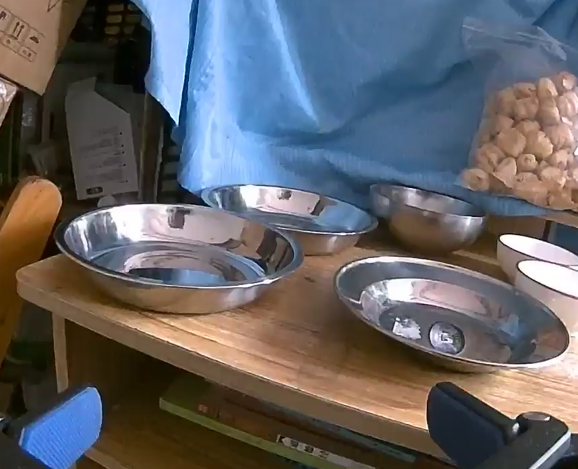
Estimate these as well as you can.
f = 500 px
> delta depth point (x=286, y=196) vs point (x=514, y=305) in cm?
17.1 centimetres
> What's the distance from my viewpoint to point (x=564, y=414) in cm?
23.3 centimetres
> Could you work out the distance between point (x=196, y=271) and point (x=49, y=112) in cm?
52.3 centimetres
